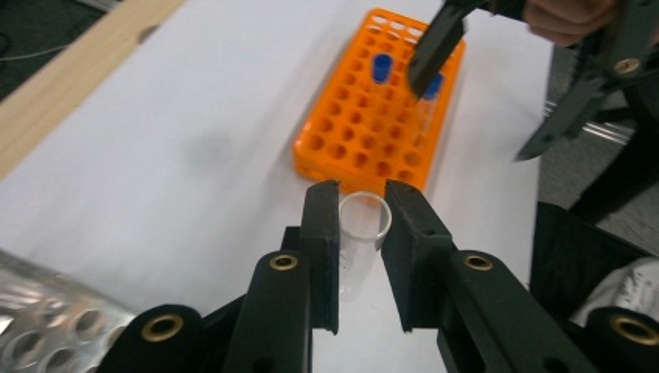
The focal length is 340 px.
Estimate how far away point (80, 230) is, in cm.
30.3
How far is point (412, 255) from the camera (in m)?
0.076
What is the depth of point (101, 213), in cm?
31.2
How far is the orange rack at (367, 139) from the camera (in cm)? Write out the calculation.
Actual span ≈ 12.4 cm
Edges: (326, 84), (440, 130)
Span in pixels = √((440 - 326)² + (130 - 84)²) = 123 px
Depth = focal length × actual span / span in pixels = 340 × 12.4 / 123 = 34.3 cm
